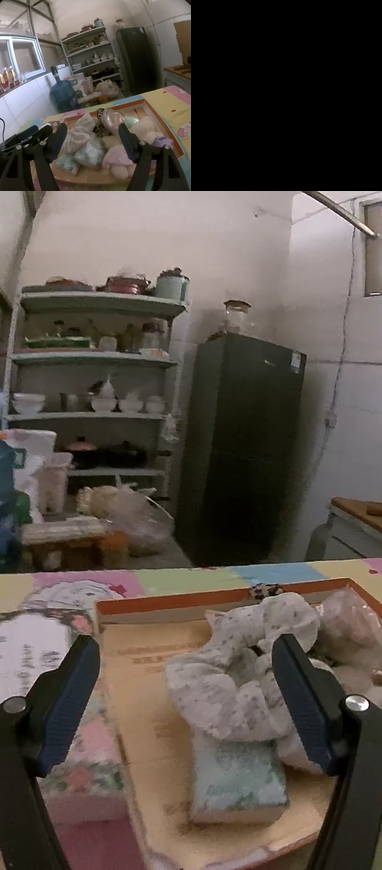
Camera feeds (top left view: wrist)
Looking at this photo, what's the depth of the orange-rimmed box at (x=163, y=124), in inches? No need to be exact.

approximately 6 inches

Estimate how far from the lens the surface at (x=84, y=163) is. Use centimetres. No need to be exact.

approximately 14 centimetres

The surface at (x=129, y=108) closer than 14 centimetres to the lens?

no

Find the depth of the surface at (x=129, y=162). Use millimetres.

approximately 109 millimetres

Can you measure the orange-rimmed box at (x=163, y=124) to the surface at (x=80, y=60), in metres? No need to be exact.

approximately 2.16 metres

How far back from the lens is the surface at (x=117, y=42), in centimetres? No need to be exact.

approximately 183 centimetres

